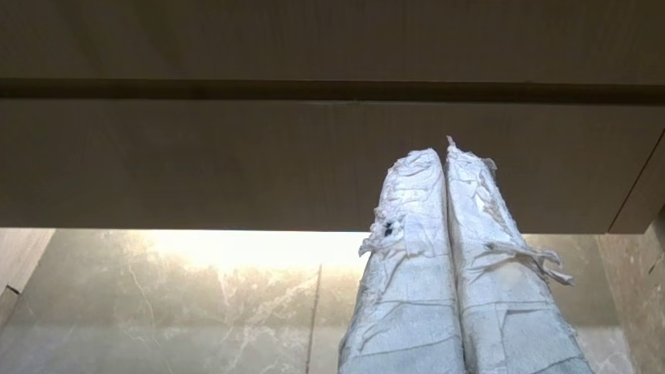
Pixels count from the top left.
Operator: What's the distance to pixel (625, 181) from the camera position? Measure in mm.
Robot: 671 mm.
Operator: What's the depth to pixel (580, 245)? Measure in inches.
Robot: 39.6 in.
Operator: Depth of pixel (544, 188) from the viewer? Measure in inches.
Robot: 27.4 in.
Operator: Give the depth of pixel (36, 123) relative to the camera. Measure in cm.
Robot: 69.2 cm.
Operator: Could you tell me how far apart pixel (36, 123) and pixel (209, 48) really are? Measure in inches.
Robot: 11.1 in.
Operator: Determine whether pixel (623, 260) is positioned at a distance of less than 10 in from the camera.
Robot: No.
